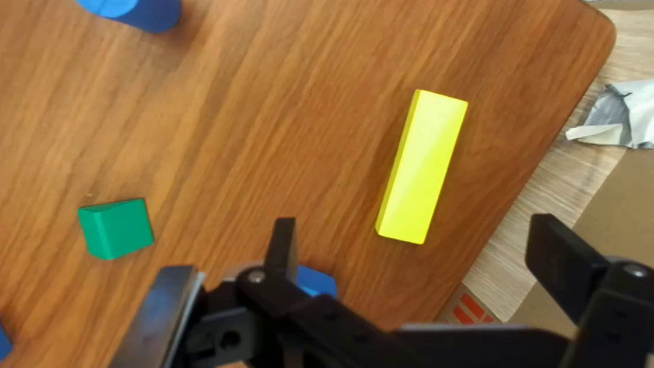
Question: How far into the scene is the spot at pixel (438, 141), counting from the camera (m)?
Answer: around 0.251 m

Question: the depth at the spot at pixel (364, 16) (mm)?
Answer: around 246 mm

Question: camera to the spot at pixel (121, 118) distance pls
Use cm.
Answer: around 25.4 cm

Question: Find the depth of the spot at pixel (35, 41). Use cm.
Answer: around 24.3 cm

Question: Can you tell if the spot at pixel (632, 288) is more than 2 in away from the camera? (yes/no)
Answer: yes

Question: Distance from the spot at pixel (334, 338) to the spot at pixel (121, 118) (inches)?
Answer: around 8.7 in

